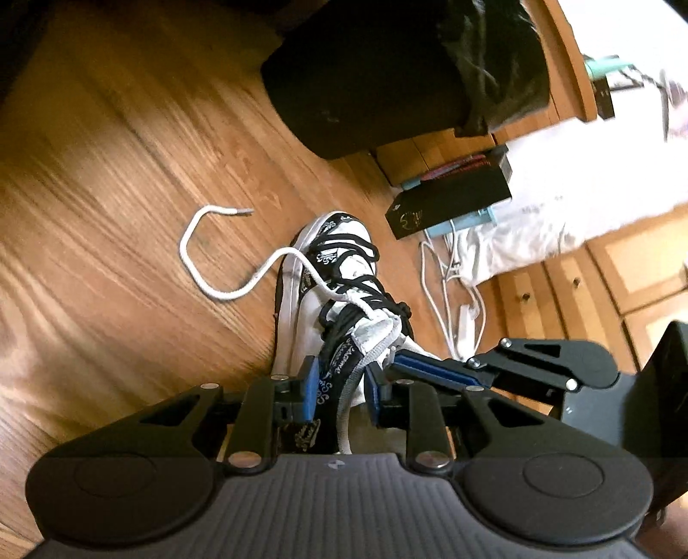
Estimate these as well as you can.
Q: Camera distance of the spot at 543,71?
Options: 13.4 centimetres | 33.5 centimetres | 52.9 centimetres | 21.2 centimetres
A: 21.2 centimetres
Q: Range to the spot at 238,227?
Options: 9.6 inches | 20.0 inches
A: 9.6 inches
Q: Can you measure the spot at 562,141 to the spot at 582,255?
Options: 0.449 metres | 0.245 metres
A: 0.449 metres
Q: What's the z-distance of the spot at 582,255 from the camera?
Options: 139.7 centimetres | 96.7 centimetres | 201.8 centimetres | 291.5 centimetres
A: 96.7 centimetres
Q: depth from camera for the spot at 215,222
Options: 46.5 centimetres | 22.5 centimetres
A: 22.5 centimetres
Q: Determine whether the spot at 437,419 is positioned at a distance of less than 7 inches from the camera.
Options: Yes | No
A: Yes
